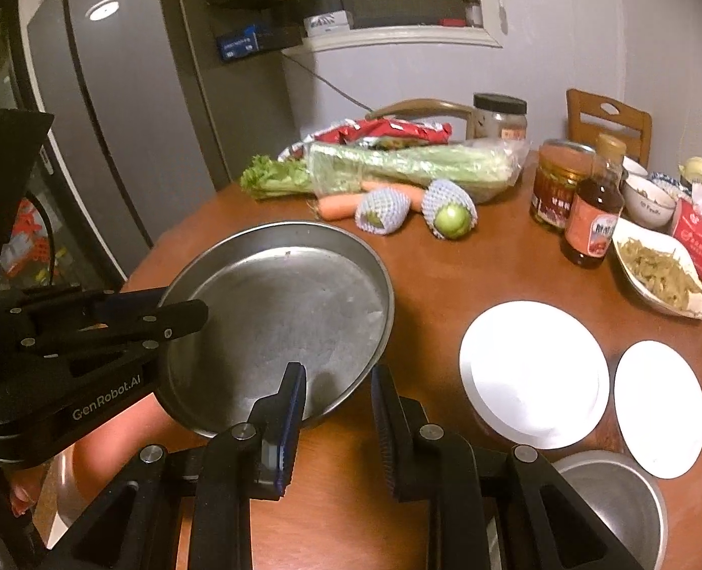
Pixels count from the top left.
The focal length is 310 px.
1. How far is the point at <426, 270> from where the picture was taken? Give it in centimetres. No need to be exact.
32
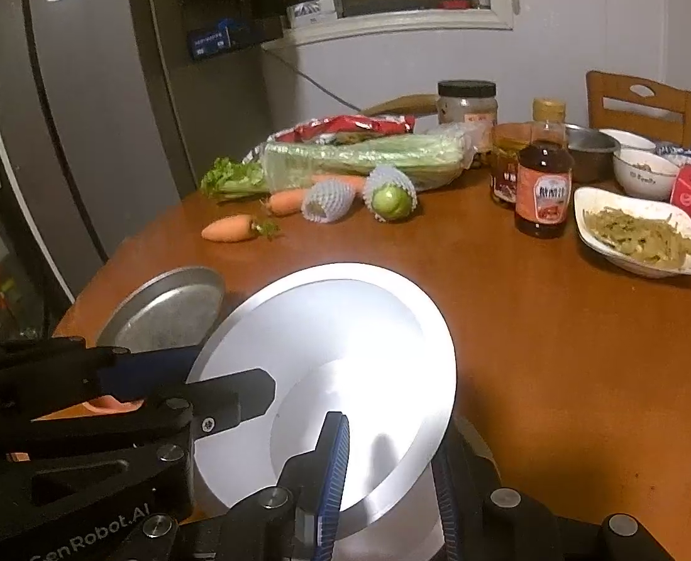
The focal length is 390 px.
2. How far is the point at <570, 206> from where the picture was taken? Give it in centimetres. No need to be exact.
43
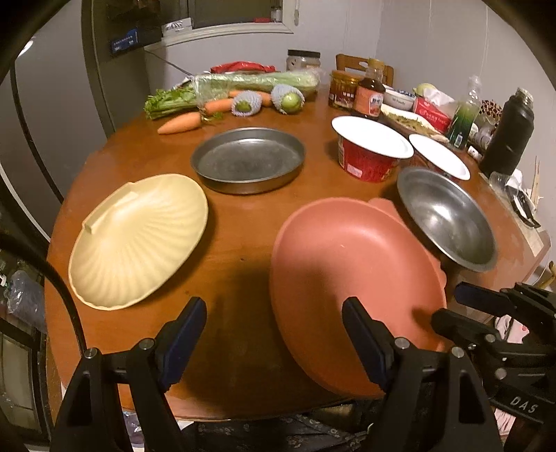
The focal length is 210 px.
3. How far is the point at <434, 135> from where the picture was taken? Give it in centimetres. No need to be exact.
36
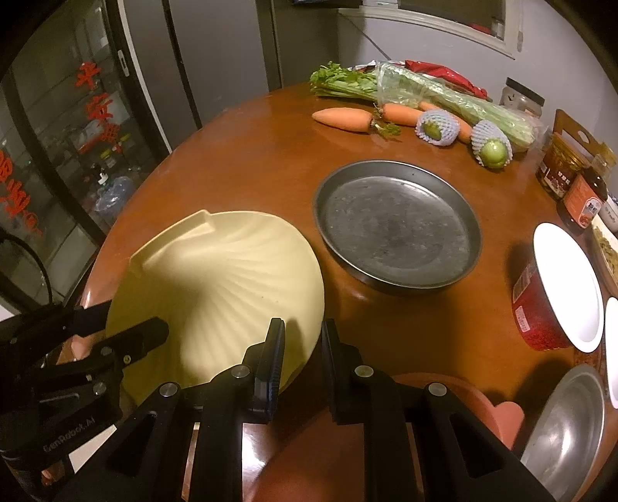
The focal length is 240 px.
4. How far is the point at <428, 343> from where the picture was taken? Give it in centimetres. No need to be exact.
13
